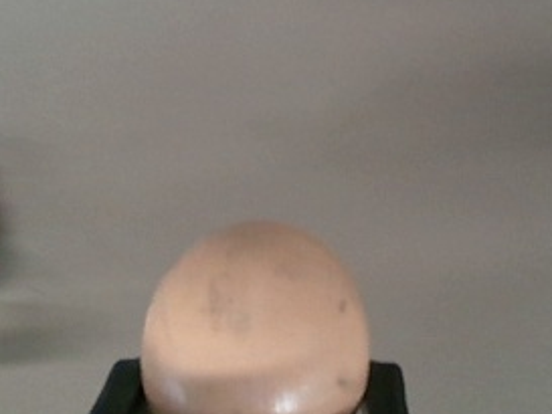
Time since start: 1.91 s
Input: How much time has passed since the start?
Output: 1.91 seconds have passed since the start.
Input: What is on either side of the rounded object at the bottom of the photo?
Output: Black gripper fingers
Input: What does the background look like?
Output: A plain grey surface
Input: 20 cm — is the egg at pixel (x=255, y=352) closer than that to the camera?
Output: Yes.
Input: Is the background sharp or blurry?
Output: The background is blurry, with no clear detail.
